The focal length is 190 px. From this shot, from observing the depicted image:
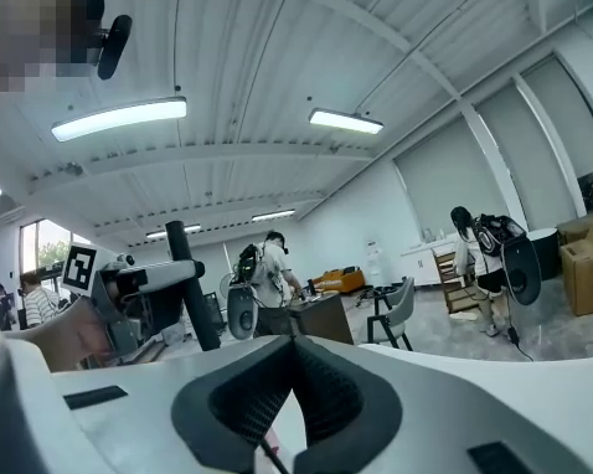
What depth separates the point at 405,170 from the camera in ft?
11.044

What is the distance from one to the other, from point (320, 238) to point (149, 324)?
576.1cm

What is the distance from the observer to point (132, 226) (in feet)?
10.578

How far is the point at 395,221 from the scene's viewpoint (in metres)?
3.686

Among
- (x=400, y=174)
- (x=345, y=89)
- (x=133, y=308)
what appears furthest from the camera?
(x=400, y=174)

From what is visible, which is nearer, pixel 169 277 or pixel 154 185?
pixel 169 277

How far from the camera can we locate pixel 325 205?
551.0cm

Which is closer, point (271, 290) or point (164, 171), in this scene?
point (271, 290)

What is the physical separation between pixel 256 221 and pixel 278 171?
6.785 feet

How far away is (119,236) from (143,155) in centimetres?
317.0

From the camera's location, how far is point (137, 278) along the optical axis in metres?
0.183

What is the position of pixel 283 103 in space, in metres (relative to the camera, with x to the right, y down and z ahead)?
(-0.148, -1.584, 1.970)

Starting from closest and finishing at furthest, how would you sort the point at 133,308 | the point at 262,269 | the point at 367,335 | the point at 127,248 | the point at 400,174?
1. the point at 133,308
2. the point at 367,335
3. the point at 262,269
4. the point at 400,174
5. the point at 127,248

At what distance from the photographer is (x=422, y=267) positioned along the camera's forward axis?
2826 millimetres

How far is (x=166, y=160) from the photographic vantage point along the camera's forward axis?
195.0cm

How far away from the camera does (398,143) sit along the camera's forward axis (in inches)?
128.18

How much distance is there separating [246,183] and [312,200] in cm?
207.8

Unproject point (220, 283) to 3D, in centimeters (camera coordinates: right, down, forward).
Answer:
(-216.7, 131.4, 499.5)

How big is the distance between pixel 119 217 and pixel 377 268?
5591 mm

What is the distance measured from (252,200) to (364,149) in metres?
2.742

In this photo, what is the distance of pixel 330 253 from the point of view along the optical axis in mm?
5699

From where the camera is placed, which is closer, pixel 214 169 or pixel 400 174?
pixel 214 169

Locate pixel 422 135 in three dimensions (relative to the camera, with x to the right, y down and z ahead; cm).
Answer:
(227.3, -184.5, 282.2)
